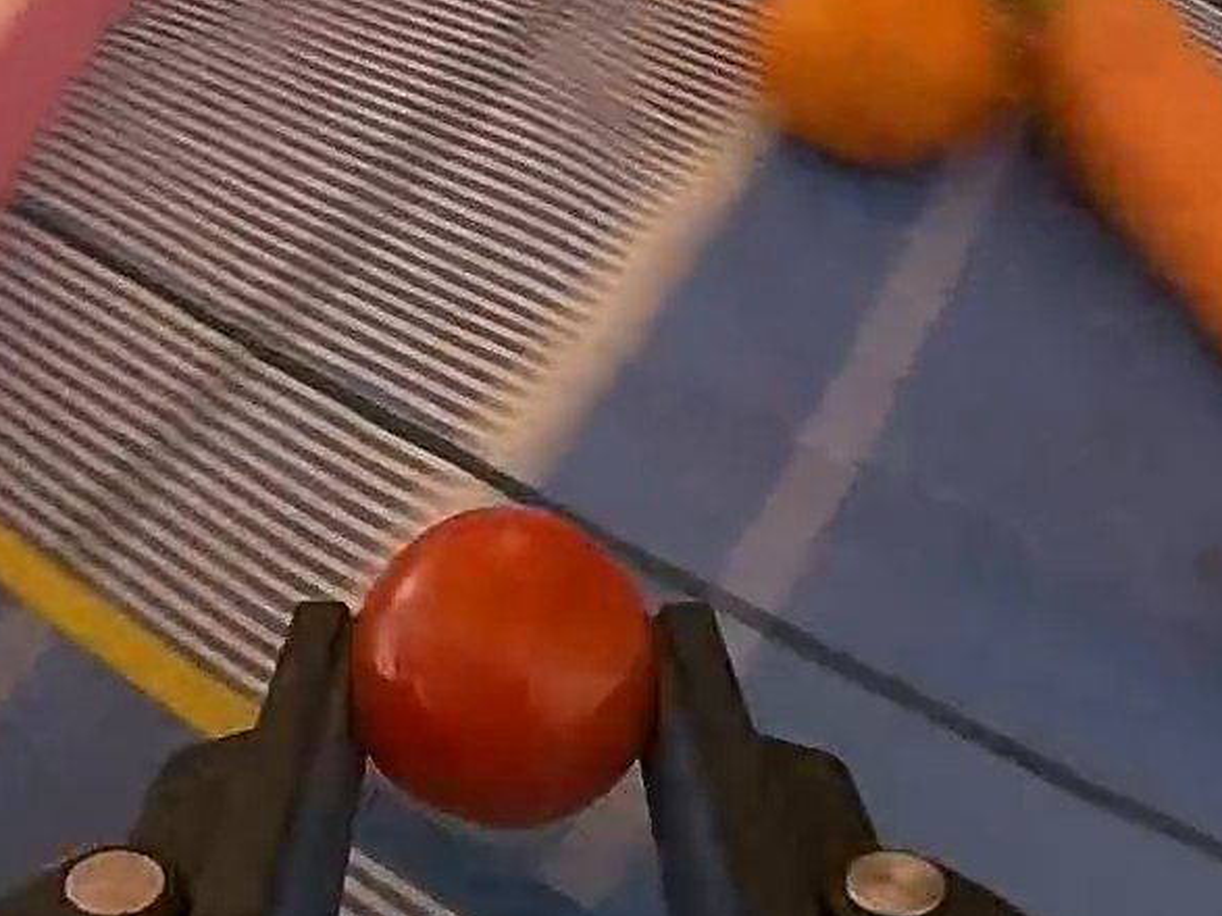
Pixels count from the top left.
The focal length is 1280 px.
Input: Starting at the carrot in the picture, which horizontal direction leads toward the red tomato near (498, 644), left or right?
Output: left
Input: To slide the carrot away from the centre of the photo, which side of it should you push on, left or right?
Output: left
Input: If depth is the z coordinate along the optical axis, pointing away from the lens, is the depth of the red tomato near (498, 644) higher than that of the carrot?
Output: no
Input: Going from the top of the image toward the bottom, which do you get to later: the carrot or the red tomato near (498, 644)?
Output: the red tomato
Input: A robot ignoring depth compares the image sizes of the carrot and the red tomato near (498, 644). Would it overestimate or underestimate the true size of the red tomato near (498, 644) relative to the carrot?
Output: overestimate
